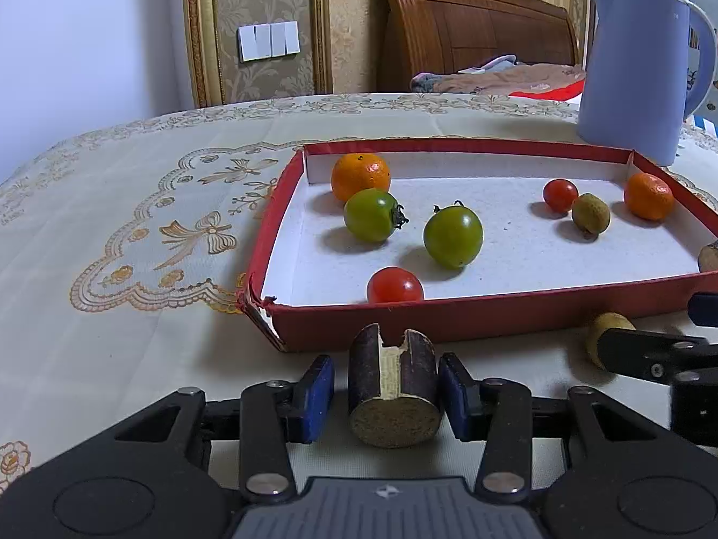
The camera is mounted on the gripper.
Tell me how wide the dark cane stub located at (393, 387) is.
My estimate is 3.0 centimetres.
As seen in the photo, which lies farther from the camera: the dark cane stub located at (393, 387) or the red tray located at (498, 312)?
That would be the red tray.
